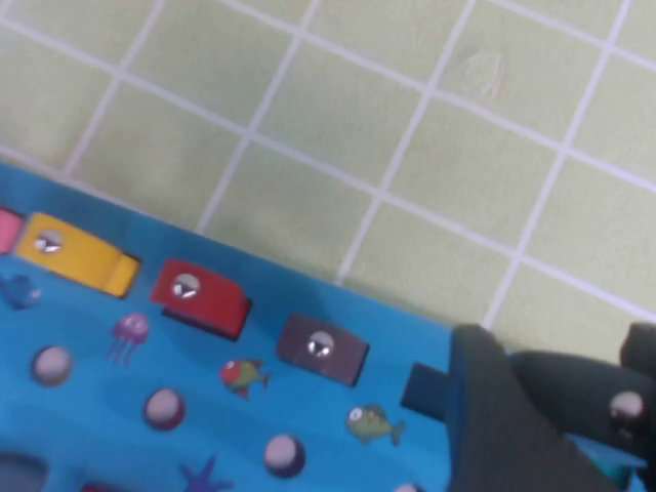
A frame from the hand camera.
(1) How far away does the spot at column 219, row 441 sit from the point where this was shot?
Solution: approximately 19.0 cm
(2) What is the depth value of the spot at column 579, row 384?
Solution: approximately 10.6 cm
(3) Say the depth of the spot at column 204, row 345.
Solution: approximately 19.5 cm
